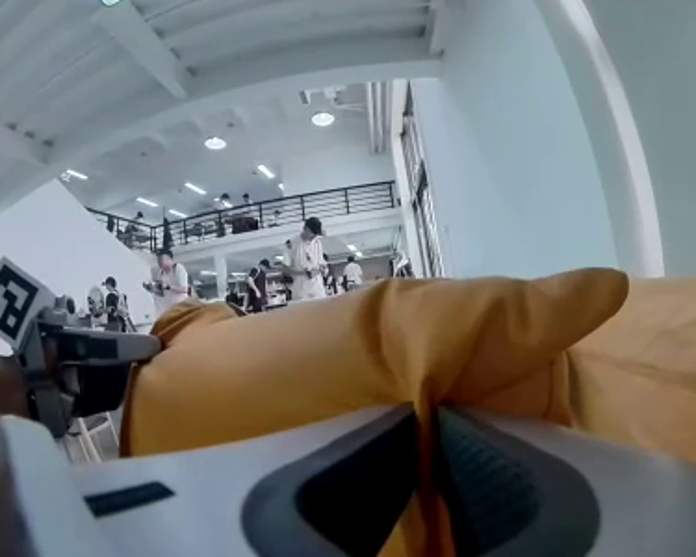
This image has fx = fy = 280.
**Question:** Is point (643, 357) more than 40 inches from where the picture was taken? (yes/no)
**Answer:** No.

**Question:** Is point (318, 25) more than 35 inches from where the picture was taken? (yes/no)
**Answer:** Yes.

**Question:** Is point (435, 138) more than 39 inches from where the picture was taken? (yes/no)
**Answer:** Yes.

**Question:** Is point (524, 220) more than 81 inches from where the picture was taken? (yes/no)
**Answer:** No.

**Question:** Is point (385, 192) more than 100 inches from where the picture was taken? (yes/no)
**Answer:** Yes.

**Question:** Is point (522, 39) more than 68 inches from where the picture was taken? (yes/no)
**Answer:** No.

